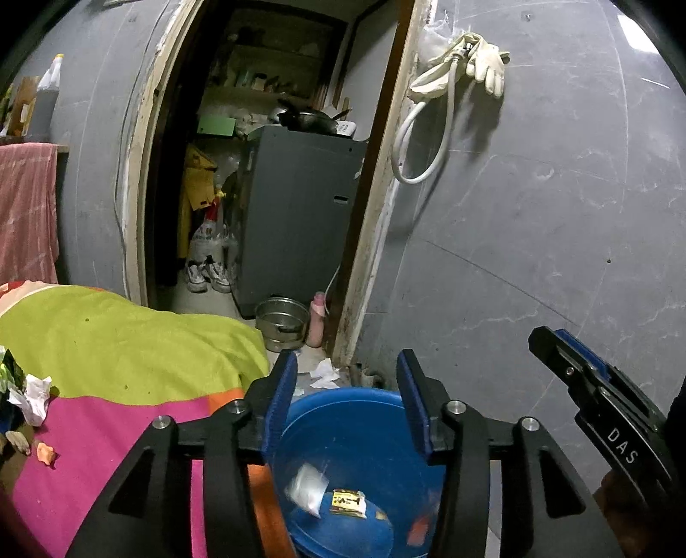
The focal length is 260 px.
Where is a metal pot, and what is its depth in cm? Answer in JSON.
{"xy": [281, 322], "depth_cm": 104.3}
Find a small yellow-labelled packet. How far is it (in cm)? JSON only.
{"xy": [348, 501], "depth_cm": 37.4}
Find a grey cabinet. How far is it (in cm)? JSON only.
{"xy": [300, 215], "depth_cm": 105.3}
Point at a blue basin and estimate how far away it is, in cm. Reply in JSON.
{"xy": [343, 393], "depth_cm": 34.8}
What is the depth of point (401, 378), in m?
0.107
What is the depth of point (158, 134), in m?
0.489
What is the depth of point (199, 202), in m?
1.313
